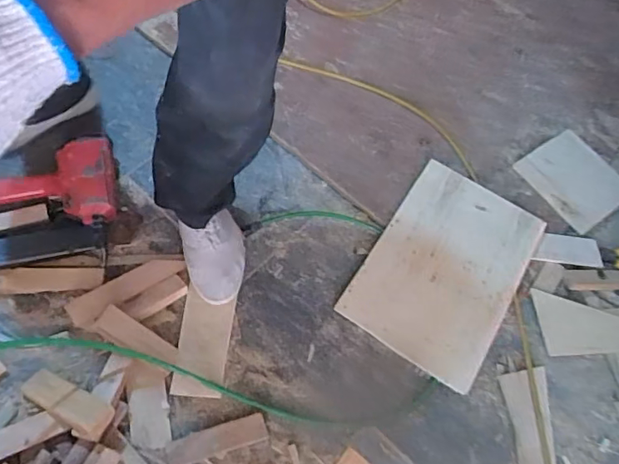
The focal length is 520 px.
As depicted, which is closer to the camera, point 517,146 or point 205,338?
point 205,338

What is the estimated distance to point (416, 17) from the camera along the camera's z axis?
4.067 feet

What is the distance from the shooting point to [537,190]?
1027 mm

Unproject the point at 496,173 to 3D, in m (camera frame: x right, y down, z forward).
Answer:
(0.369, -0.117, 1.041)

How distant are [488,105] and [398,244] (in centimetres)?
40.4

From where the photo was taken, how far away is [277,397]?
2.646 ft

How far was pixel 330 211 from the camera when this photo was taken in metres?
0.97

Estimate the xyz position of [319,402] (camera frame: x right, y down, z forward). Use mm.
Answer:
(16, 267, 822)

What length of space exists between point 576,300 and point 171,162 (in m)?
0.73

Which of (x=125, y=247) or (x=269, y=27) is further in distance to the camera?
(x=125, y=247)

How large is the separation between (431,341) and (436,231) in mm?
203

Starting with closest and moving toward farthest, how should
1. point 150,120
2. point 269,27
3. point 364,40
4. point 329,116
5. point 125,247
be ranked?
point 269,27
point 125,247
point 150,120
point 329,116
point 364,40

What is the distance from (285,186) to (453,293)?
1.172 ft

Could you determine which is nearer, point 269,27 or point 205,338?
point 269,27

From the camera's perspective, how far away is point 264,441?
77.0 cm

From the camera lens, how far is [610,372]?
90.7 cm

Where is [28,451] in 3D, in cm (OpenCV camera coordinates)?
(-37.5, 29.2, 68.3)

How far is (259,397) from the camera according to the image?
801 millimetres

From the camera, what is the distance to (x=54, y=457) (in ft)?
2.28

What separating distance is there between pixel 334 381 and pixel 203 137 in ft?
1.52

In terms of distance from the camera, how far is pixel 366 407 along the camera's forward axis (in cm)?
83.5

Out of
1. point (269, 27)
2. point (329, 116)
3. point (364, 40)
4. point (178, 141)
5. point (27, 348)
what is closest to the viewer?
point (269, 27)

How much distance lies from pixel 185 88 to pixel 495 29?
1009 mm
